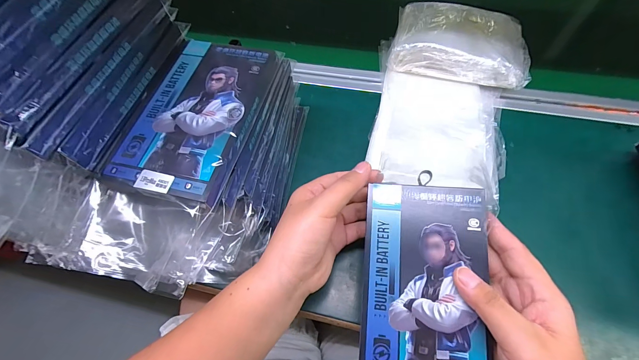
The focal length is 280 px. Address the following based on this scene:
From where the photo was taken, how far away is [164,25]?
27.1 centimetres

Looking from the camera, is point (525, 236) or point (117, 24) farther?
point (525, 236)

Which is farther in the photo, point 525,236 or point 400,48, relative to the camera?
point 400,48

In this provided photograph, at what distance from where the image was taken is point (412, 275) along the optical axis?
226mm

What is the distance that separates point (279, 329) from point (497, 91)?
1.287 ft

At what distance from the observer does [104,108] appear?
8.71 inches

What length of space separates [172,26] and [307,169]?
0.20 metres

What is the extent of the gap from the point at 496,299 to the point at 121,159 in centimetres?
29.6

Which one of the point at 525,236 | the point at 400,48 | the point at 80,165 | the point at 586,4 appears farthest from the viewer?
the point at 586,4

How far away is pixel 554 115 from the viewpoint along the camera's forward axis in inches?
14.78

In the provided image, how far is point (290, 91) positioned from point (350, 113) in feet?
0.31

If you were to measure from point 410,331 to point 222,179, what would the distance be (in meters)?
0.18

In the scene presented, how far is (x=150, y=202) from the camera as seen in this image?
25.6 centimetres

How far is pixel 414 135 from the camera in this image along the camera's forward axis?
1.121ft

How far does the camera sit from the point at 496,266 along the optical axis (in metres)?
0.23

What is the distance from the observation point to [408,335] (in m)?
0.21

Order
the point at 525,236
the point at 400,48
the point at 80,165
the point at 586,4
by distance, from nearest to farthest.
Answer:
the point at 80,165 < the point at 525,236 < the point at 400,48 < the point at 586,4

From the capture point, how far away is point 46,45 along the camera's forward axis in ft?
0.58

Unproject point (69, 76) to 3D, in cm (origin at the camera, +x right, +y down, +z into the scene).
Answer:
(-17.1, -7.1, 19.3)

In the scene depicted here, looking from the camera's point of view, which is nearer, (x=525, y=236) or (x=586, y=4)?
(x=525, y=236)

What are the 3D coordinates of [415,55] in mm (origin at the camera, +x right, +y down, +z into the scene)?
(127, -164, 376)

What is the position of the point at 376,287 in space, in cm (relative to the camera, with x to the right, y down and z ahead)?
(4.5, 8.6, 22.6)

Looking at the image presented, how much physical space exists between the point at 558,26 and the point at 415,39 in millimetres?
461
